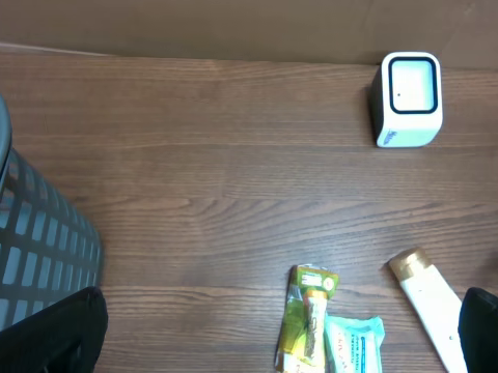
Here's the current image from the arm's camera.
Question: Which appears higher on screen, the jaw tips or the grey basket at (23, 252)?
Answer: the grey basket at (23, 252)

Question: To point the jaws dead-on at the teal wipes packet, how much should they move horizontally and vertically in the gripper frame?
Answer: right: 9.1 cm; down: 26.9 cm

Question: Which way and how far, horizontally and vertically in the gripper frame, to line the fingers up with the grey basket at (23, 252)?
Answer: left: 19.6 cm; down: 8.5 cm

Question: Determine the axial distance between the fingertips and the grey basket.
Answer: about 13.7 cm

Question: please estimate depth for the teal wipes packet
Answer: about 40.7 cm

